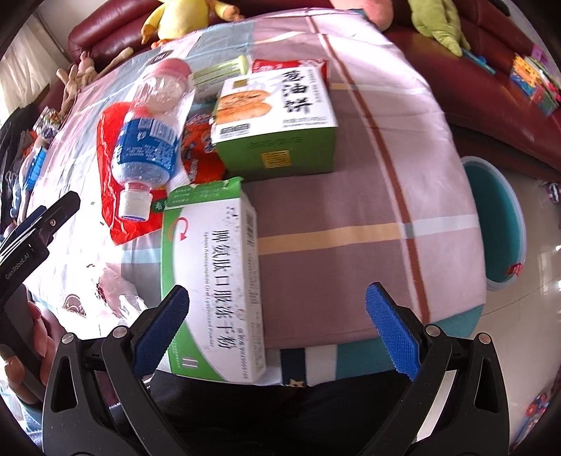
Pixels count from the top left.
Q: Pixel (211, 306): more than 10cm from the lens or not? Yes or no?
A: yes
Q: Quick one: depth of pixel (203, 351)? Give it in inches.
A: 5.2in
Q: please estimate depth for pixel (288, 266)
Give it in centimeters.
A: 17.6cm
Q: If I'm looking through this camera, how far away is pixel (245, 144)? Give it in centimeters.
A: 15.6cm
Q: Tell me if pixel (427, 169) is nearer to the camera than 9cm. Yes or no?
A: no
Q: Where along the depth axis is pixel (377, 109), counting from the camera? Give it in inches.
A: 8.7in
